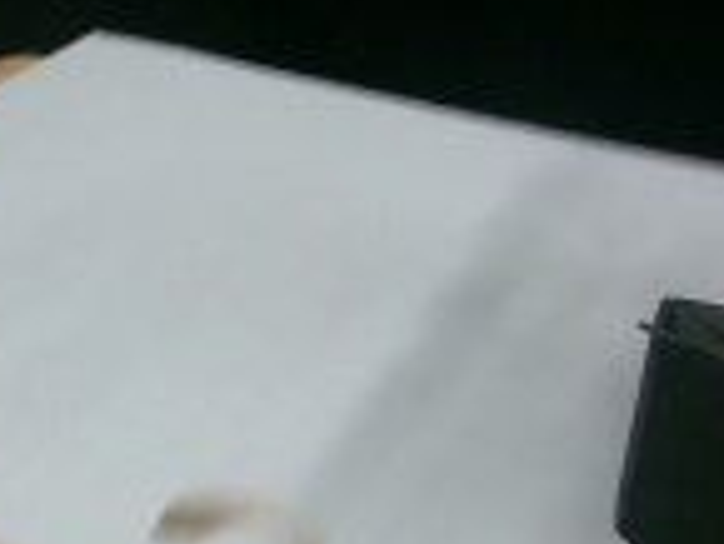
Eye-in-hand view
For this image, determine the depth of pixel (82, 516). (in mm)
328 mm.
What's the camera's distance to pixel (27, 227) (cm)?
It's 48.4 cm away.
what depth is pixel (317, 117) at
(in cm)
64.5 cm.
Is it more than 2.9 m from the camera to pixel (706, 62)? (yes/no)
No
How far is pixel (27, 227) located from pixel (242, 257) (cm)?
Roughly 10.0 cm in a straight line.
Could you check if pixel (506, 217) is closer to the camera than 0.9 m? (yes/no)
Yes
